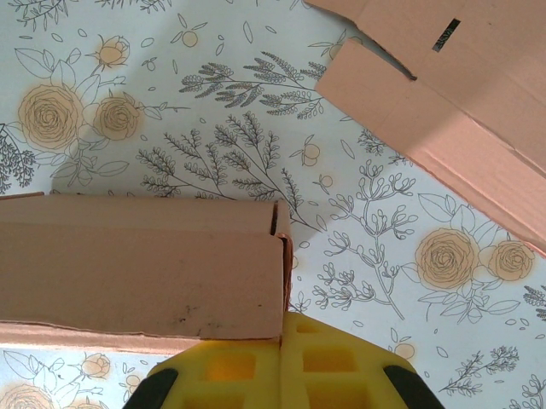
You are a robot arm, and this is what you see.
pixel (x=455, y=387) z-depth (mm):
215
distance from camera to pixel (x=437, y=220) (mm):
206
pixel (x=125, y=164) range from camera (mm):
205
